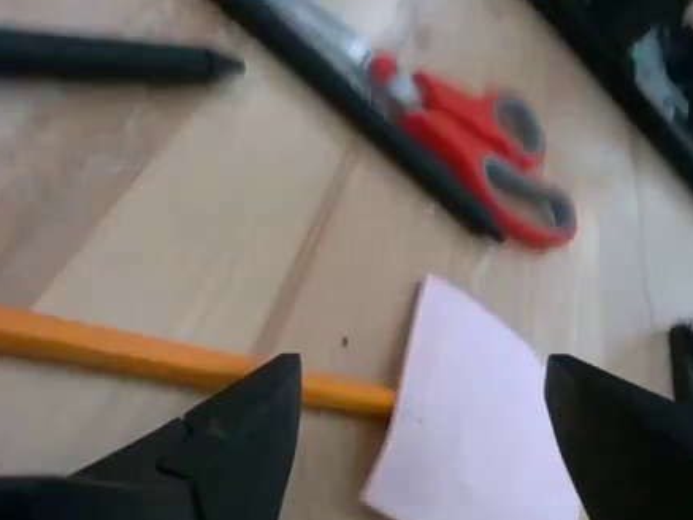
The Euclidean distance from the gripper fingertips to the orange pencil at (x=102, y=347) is 6 cm.
